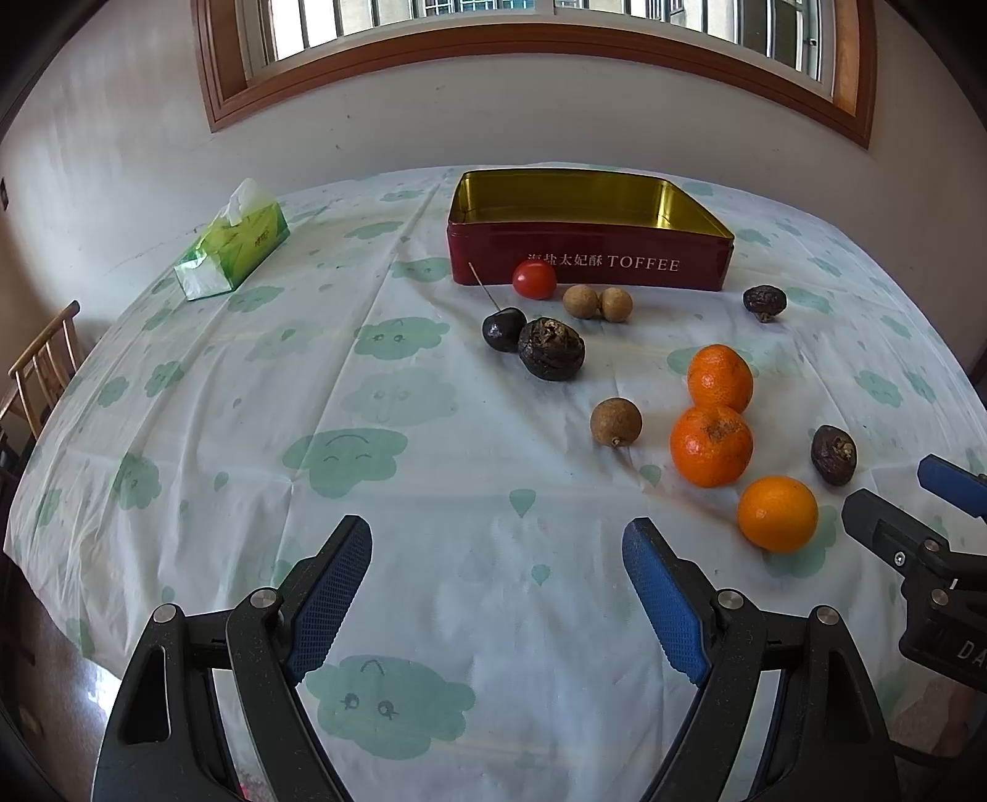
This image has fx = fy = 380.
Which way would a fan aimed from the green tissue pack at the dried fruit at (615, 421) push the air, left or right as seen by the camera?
Right
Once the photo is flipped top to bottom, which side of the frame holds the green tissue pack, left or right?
Left
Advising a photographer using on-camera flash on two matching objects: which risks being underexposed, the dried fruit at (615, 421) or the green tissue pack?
The green tissue pack
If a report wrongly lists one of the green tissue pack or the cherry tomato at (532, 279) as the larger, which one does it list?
The cherry tomato
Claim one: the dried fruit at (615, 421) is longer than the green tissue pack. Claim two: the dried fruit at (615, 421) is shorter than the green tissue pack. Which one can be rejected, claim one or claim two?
Claim one
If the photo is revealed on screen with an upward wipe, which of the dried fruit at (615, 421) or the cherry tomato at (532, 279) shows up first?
The dried fruit
